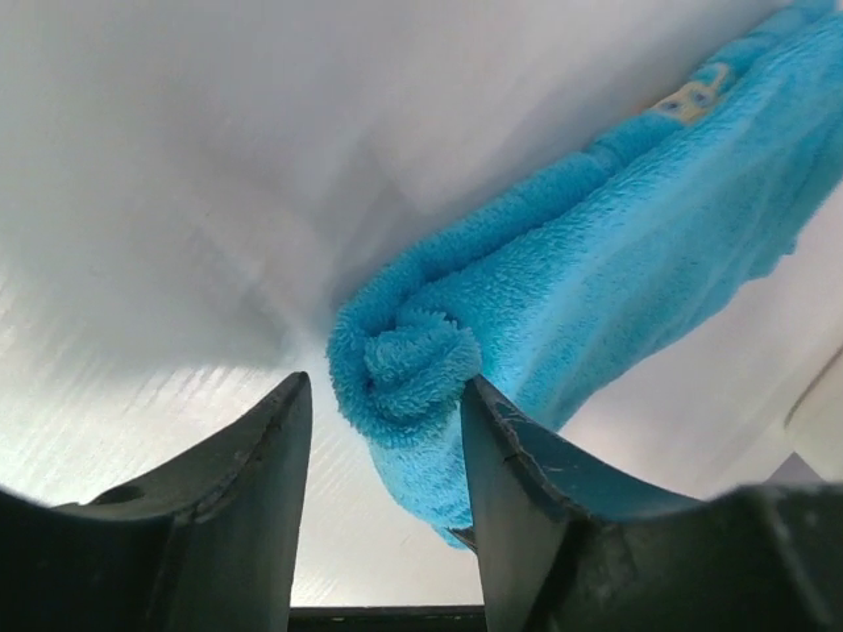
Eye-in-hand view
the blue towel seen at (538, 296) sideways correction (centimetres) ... right: 4.1
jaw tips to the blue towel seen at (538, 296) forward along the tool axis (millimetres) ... 20
